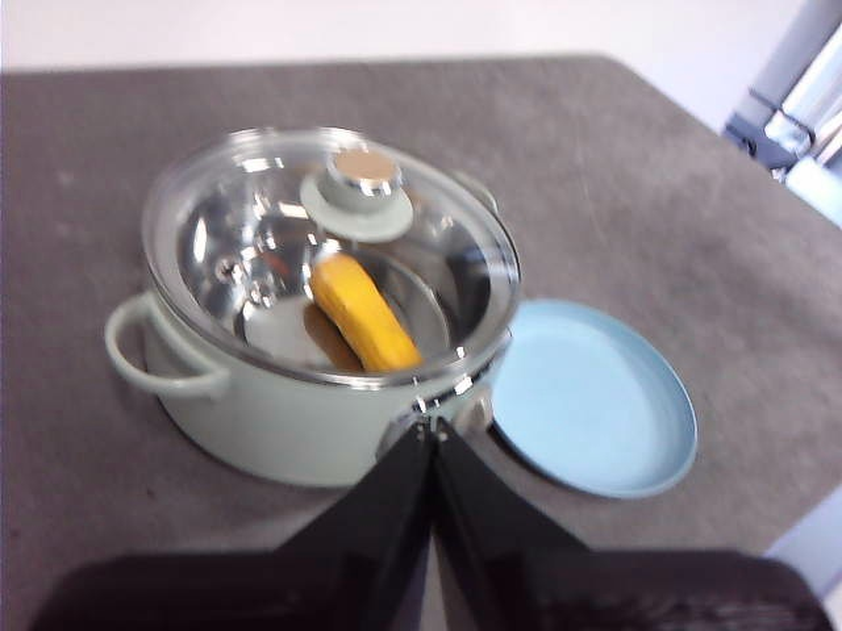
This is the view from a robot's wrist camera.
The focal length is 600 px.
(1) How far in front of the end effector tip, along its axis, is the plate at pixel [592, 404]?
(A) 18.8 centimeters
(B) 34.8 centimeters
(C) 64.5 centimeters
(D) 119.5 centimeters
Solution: B
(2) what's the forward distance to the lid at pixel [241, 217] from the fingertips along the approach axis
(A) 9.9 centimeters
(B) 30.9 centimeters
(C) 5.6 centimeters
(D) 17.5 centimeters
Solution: B
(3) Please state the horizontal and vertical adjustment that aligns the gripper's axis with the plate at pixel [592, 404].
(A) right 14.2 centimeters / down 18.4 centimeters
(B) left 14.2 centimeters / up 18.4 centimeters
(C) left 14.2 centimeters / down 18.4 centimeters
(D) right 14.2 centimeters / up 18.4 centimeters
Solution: A
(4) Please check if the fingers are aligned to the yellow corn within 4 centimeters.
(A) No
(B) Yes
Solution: A
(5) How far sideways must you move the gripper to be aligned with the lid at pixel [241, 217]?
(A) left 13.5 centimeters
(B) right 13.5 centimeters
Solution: A
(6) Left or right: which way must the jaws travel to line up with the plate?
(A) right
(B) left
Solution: A
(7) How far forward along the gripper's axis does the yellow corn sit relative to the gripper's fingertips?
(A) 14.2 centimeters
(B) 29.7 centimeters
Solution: B
